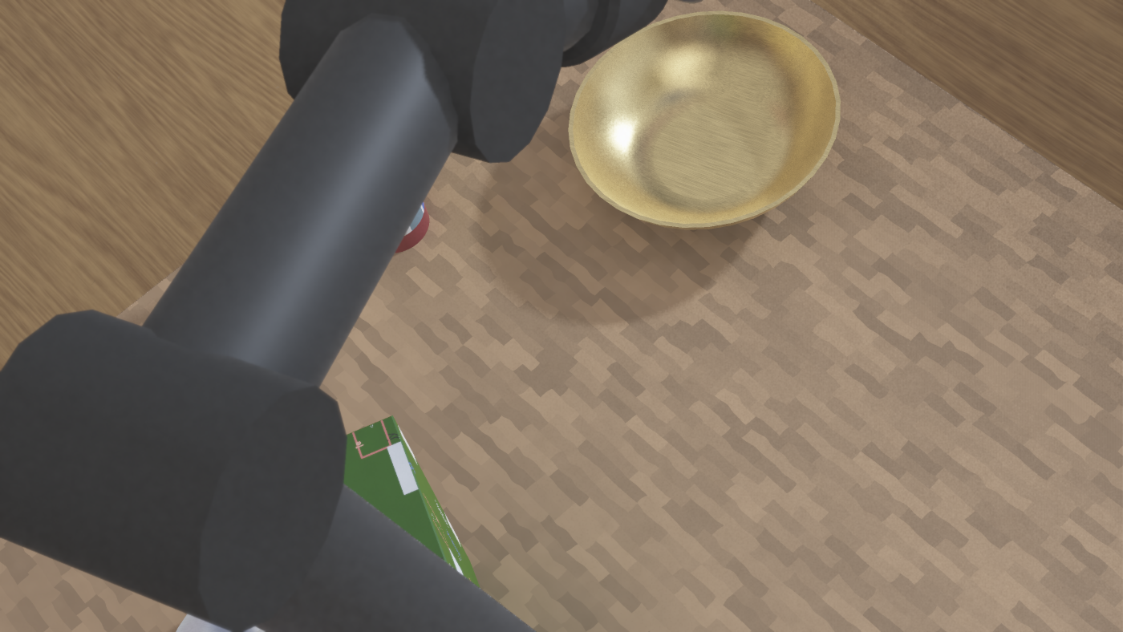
> Less than 2 metres between the lens and the bowl at column 704, row 119? True or false?
True
> What is the true 3D distance from the point at column 61, row 127 to the bowl at column 704, row 119?
Around 1.313 metres
> Estimate depth: the point at column 810, row 393.
Around 1.095 metres
> distance the point at column 810, row 393 and the point at column 880, row 424
Around 0.047 metres
> How far apart, point to point, are the point at column 216, row 432 and the point at column 922, row 357?
Around 0.705 metres
> What's the depth of the point at column 216, row 432 in this frame?
Around 0.458 metres
